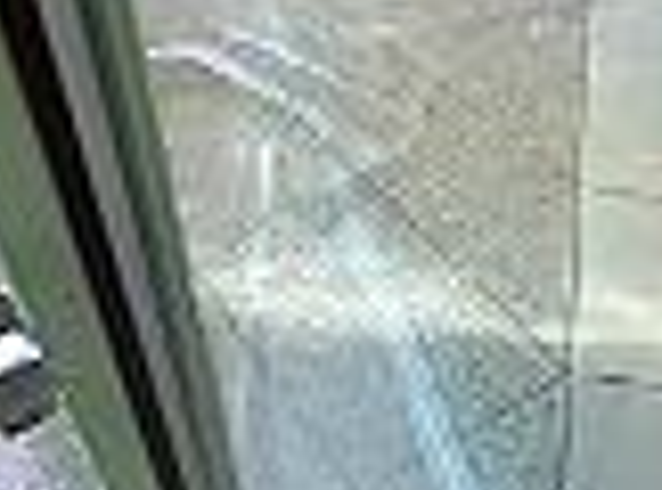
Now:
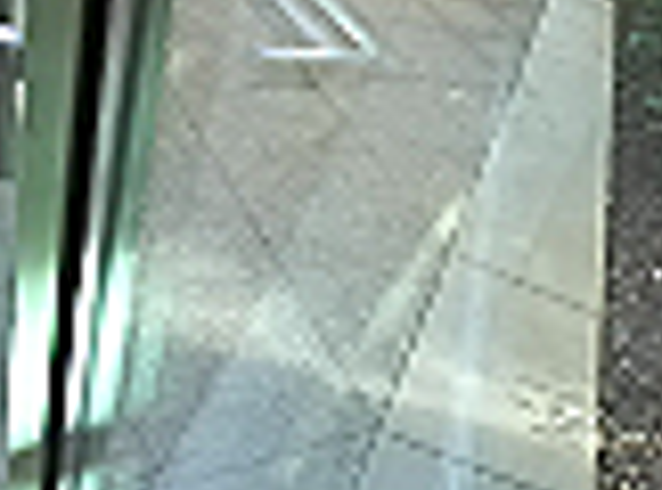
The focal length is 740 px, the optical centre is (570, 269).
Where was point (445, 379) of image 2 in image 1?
[615, 311]
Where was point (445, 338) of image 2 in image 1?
[603, 271]
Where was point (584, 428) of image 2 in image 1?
out of view
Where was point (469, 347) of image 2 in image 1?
[628, 273]
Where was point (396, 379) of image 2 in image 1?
[570, 322]
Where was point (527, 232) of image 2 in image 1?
[647, 146]
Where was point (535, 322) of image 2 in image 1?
out of view
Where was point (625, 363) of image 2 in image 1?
out of view
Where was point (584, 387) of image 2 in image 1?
out of view
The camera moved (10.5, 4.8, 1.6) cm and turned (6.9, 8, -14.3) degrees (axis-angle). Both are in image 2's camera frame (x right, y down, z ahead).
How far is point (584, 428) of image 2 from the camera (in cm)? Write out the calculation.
In image 1: out of view, so can't triangulate
Depth ≈ 171.7 cm
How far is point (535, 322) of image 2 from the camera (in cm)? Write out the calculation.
In image 1: out of view, so can't triangulate
Depth ≈ 190.5 cm
